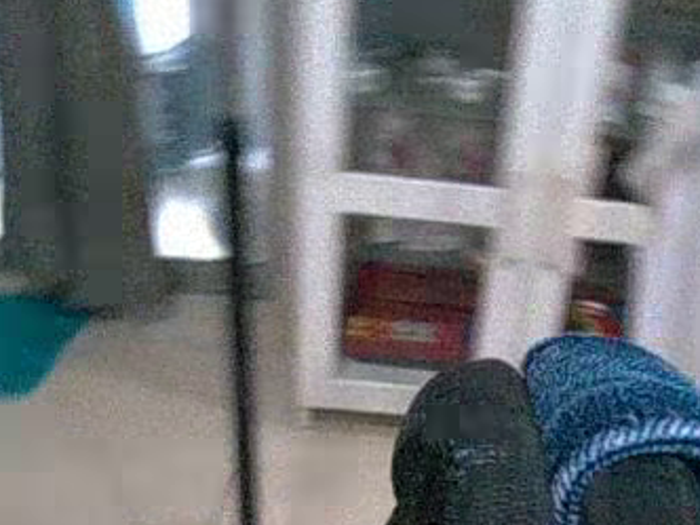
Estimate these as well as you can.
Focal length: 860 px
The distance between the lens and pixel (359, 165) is 120 cm.
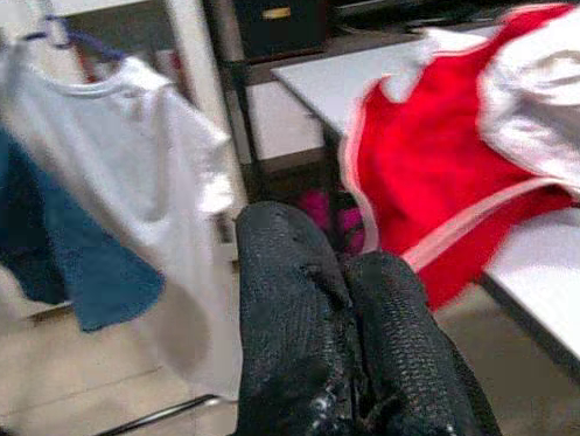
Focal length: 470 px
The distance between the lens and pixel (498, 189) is 26 cm.
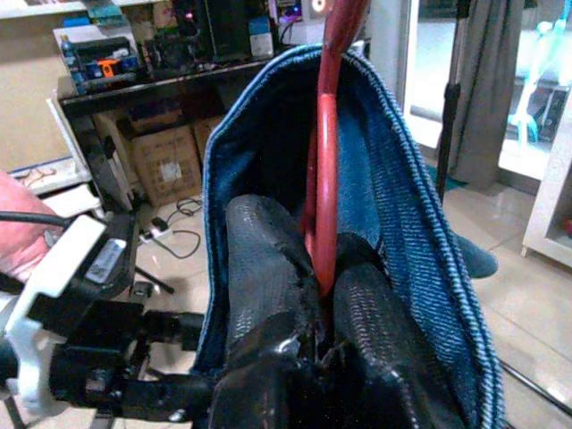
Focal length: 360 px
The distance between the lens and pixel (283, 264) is 7 cm.
